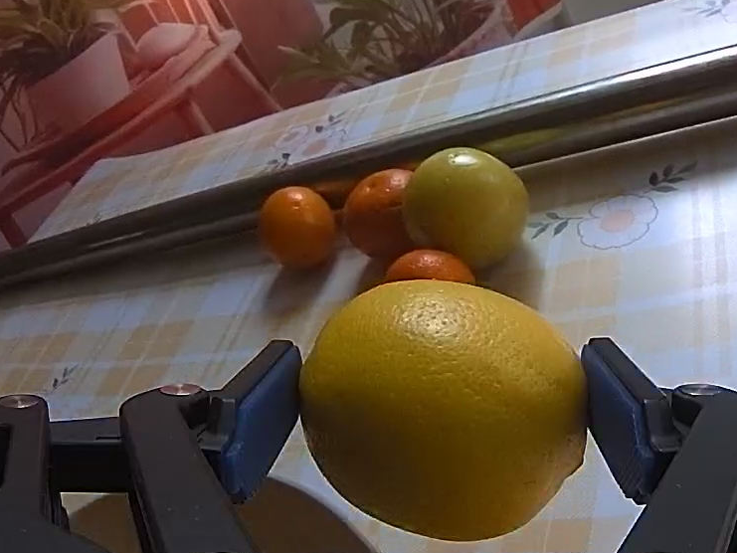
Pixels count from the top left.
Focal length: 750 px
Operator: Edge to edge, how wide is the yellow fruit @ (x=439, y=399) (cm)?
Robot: 5.0 cm
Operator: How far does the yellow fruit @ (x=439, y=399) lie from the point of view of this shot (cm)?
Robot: 12.1 cm
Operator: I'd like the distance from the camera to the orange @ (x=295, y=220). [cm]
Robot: 33.4 cm
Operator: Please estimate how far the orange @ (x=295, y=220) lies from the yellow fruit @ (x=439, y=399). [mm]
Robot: 224 mm
